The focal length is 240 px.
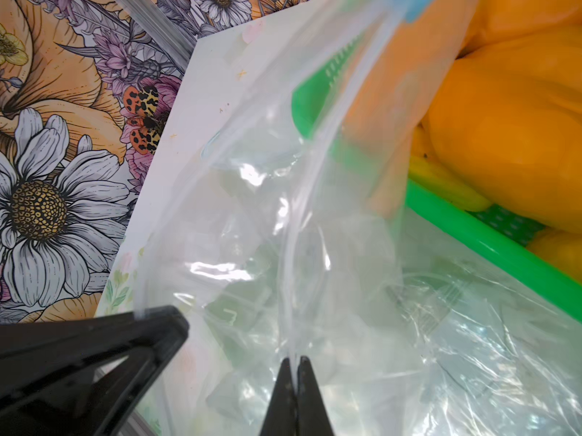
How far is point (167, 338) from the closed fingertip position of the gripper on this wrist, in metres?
0.058

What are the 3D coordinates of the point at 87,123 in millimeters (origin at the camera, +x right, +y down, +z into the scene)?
(-401, -174, 496)

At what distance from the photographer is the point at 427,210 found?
164 mm

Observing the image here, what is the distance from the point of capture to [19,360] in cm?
7.9

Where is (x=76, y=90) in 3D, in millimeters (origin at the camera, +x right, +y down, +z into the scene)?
(-405, -225, 478)

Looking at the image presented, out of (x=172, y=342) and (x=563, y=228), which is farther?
(x=563, y=228)

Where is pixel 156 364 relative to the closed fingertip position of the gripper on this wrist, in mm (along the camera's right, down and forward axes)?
(-61, 6, 13)

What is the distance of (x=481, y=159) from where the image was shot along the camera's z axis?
158 mm

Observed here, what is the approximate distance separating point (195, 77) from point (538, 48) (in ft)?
1.865

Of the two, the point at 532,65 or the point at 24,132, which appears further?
the point at 24,132

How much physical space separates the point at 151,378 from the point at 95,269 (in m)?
0.562

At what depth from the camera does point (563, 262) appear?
158 mm

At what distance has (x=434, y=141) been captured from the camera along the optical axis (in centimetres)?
18.7

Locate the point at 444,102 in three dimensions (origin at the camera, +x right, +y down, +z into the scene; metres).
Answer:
(0.111, -0.078, 0.178)

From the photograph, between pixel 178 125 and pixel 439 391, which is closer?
pixel 439 391

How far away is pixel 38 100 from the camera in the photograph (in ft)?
1.443

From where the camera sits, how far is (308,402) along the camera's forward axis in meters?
0.068

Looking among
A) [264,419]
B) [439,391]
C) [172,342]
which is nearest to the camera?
[264,419]

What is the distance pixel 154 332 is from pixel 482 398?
9.02 inches

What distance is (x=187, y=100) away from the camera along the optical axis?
1.791 ft

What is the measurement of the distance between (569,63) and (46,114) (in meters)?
0.690

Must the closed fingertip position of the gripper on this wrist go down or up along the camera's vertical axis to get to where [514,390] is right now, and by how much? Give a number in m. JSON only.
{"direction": "down", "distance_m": 0.062}

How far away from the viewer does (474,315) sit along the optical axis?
0.630 ft

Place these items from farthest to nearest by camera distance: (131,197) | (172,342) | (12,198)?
(131,197), (12,198), (172,342)

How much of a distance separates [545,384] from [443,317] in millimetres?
70

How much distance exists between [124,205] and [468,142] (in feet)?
2.089

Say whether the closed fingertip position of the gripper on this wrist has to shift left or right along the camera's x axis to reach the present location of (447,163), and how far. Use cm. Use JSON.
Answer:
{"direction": "right", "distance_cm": 11.4}
